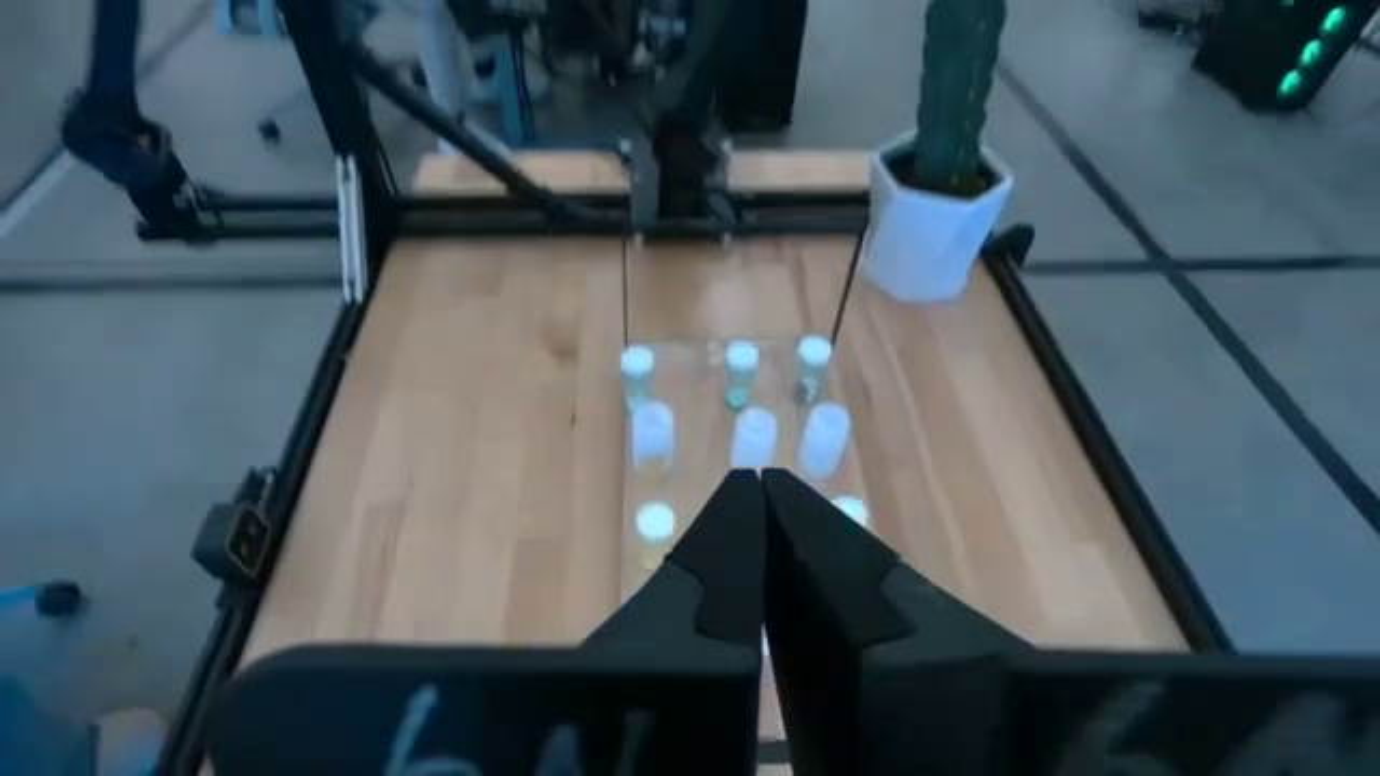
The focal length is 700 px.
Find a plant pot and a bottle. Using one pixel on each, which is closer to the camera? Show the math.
Plant pot: pixel (932, 227), depth ≈ 71.6 cm
Bottle: pixel (740, 356), depth ≈ 58.5 cm
Compare the depths: 58.5 < 71.6
Closer to the camera: bottle
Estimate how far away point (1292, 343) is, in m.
2.068
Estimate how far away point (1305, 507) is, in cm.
166.6
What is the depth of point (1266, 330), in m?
2.103
